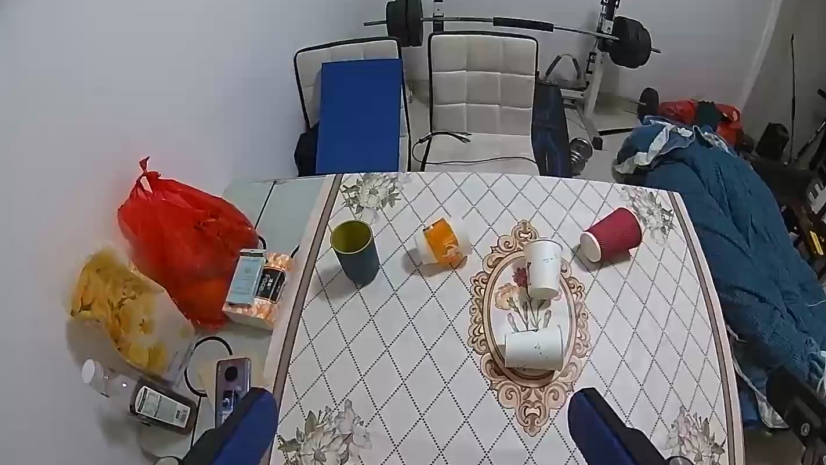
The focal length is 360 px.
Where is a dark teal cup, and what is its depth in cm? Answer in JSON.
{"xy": [355, 249], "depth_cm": 60.6}
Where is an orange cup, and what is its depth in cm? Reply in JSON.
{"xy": [445, 240], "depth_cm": 60.2}
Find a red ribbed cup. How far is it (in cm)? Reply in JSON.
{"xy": [611, 234], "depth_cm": 58.8}
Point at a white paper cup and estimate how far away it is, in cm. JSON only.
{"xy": [533, 349], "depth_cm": 50.1}
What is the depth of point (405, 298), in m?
0.625
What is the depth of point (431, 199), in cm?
74.0
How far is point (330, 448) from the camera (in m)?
0.499
